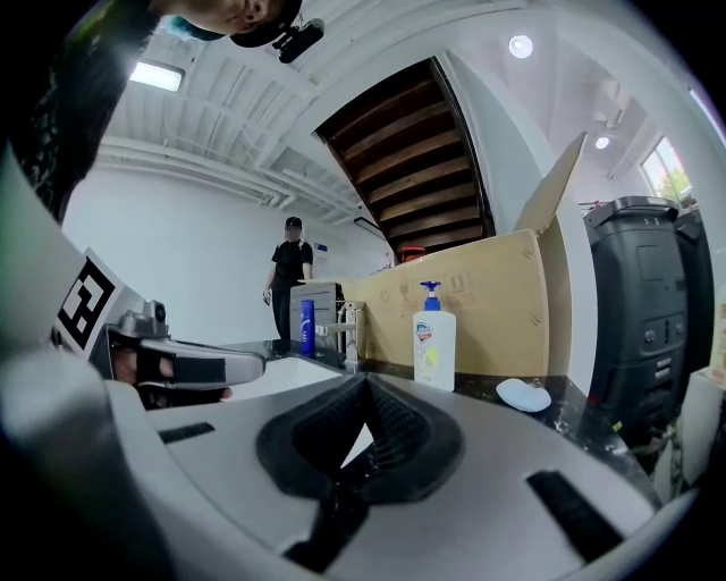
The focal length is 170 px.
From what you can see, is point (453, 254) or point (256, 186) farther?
point (256, 186)

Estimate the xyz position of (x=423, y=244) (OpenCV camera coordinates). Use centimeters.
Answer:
(80.7, -62.7, 225.9)

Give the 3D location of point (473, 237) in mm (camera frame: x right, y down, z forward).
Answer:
(1337, -645, 1867)

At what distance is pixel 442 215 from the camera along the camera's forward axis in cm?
186.9

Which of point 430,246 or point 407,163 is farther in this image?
point 430,246

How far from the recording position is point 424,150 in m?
1.306

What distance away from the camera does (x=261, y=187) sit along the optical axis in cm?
192.9

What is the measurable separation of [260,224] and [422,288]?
2.628 meters

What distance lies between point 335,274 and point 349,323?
2.825m

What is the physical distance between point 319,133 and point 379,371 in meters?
2.177

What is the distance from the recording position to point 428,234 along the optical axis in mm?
2211

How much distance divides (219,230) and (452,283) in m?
2.618

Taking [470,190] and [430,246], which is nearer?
[470,190]

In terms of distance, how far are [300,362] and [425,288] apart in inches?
17.63

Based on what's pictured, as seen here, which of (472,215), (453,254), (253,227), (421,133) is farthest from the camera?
(253,227)

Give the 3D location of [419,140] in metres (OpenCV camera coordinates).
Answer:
(0.524, -1.458, 1.316)

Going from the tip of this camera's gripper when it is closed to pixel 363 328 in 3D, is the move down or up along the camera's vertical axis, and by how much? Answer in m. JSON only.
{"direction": "down", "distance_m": 0.057}

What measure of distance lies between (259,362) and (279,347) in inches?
23.74

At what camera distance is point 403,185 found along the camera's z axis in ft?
5.536

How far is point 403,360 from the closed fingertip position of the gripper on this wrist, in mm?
364

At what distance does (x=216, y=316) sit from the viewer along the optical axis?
1.671 m

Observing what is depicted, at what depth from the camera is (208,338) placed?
1.564 metres

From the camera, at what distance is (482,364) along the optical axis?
303 millimetres

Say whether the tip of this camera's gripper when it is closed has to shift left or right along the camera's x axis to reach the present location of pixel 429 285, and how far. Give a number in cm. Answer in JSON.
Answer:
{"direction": "right", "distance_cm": 12.8}

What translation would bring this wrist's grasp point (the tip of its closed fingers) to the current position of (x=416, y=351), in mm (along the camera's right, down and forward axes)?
(107, 66, 208)

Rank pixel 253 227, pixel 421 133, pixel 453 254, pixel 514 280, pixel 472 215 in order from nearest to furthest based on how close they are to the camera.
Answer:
pixel 514 280, pixel 453 254, pixel 421 133, pixel 472 215, pixel 253 227

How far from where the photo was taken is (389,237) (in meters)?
2.314
